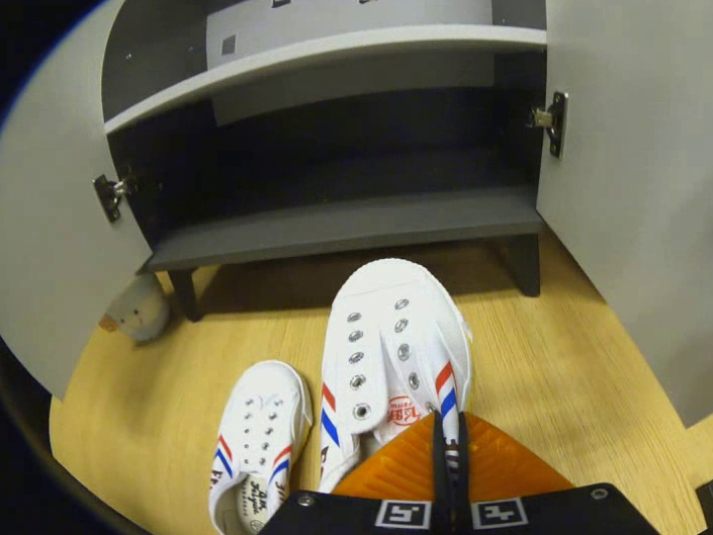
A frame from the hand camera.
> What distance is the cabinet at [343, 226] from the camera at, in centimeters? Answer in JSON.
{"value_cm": 33.1}
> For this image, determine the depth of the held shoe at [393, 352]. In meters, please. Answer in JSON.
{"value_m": 0.157}
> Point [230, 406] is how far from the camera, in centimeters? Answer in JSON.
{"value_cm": 28.1}
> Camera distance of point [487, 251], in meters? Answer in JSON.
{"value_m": 0.448}
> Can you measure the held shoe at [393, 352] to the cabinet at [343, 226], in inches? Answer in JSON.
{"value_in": 7.9}
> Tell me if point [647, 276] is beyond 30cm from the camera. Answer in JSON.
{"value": false}
